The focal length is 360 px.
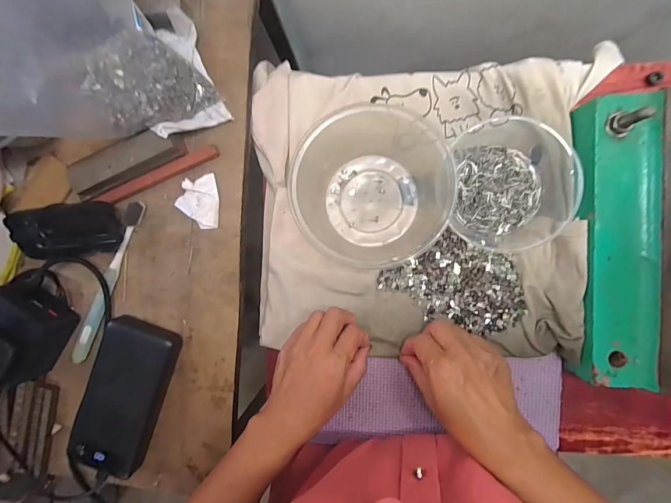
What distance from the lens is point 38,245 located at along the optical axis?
37.5 centimetres

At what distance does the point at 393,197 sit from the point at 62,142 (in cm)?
35.8

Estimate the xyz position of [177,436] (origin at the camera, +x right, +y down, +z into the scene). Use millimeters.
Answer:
(-167, 196, 375)

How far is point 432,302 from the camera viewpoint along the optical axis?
0.370 m

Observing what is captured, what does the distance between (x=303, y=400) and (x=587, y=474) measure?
122.2cm

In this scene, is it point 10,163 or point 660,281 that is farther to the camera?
point 10,163

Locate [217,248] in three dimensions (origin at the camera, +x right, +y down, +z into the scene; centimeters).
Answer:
(-12.3, -0.3, 37.1)

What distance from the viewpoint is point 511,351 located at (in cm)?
36.4

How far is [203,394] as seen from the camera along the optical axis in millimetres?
373

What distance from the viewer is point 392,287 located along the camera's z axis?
0.376 meters

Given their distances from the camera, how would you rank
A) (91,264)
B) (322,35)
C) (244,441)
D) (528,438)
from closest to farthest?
1. (528,438)
2. (244,441)
3. (91,264)
4. (322,35)

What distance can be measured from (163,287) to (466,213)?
12.72 inches

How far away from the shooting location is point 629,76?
36.0cm

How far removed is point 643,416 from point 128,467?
533 mm

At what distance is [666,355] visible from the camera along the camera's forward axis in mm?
301

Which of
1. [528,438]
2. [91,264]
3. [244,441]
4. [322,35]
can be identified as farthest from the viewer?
[322,35]

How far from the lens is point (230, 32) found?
35.5 cm

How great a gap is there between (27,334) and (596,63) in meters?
0.611

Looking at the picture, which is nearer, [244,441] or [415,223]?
[244,441]

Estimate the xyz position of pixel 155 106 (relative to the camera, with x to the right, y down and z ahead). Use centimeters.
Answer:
(-16.0, -12.9, 31.6)

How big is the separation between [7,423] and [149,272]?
0.722 ft

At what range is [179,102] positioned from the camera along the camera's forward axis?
13.00 inches
